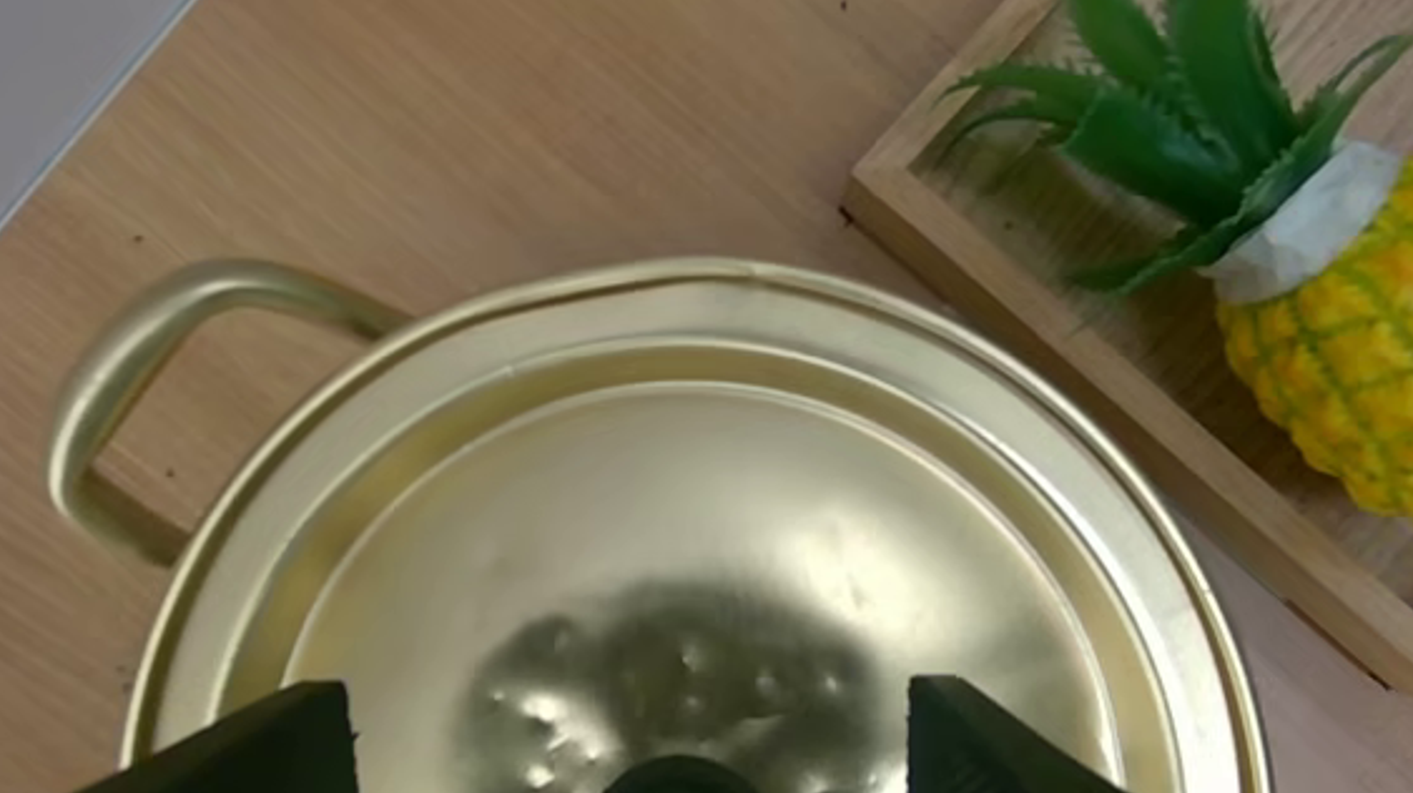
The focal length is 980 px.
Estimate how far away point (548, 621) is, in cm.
14.6
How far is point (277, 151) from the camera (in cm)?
22.6
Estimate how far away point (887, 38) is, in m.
0.22
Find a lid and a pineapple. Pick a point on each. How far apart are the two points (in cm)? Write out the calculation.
Lid: pixel (611, 520), depth ~ 14.7 cm
Pineapple: pixel (1359, 264), depth ~ 15.6 cm
Offset in the image plane ~ 12.6 cm
Depth offset = 15.6 - 14.7 = 0.9 cm
Total distance = sqrt(offset in the image plane**2 + depth offset**2) = sqrt(12.6**2 + 0.9**2) = 12.6 cm
